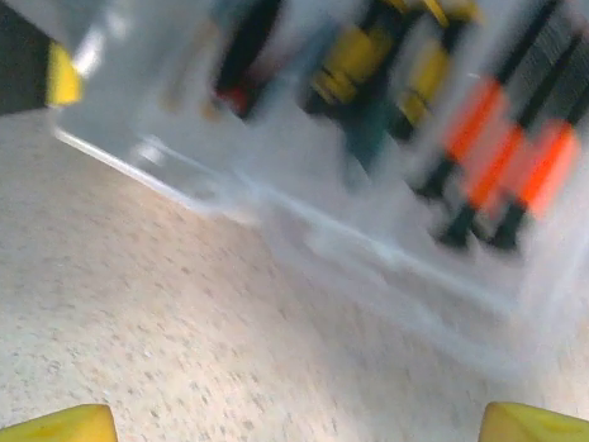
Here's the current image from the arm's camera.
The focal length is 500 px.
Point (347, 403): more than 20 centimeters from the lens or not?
yes

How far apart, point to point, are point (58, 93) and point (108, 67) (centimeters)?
approx 14.7 centimeters

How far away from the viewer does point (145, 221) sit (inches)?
14.2 inches from the camera.

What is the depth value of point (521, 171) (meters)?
Roughly 0.195 meters from the viewpoint.

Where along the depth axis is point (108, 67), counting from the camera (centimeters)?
Roughly 40.7 centimeters.

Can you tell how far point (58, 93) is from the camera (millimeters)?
272 millimeters.

